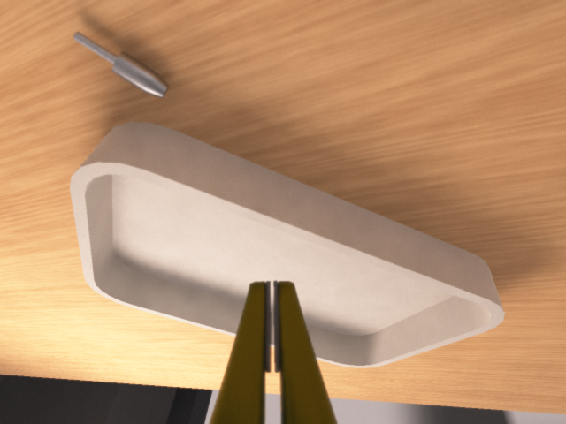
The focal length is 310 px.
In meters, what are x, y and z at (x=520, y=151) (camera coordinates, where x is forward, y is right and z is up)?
(0.150, 0.114, 0.029)

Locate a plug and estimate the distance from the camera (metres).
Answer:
(128,68), 0.134 metres

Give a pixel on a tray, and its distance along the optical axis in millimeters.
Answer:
[230,252], 246 millimeters

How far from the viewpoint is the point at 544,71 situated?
123 mm

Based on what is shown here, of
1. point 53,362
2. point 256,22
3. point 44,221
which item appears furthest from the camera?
point 53,362

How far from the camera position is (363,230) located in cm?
18.2

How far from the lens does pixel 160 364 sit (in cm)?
57.1

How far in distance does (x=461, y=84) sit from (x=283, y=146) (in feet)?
0.275

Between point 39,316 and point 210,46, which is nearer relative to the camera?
point 210,46

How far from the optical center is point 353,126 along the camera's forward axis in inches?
5.99

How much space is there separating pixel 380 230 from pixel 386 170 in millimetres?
38

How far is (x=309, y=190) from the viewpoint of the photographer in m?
0.183

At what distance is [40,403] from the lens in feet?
4.297

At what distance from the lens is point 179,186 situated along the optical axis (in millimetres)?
151

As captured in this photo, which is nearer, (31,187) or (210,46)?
(210,46)

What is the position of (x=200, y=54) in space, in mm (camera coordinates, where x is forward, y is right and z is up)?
(135, -35, 68)

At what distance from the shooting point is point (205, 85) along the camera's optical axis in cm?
14.6

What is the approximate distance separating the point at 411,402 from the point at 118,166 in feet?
1.965

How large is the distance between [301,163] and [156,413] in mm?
1607
